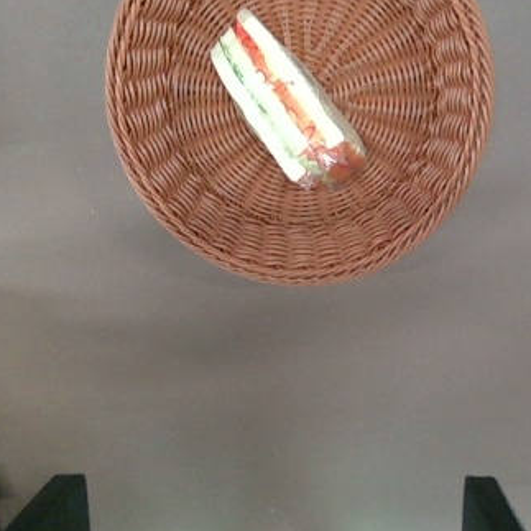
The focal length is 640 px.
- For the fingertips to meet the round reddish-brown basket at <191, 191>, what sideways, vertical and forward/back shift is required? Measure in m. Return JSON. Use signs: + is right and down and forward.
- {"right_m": -0.101, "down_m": -0.065, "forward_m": 0.390}
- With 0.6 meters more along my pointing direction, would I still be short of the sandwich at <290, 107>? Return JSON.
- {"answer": false}
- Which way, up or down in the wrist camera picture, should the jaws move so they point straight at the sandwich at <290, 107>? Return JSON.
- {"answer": "up"}
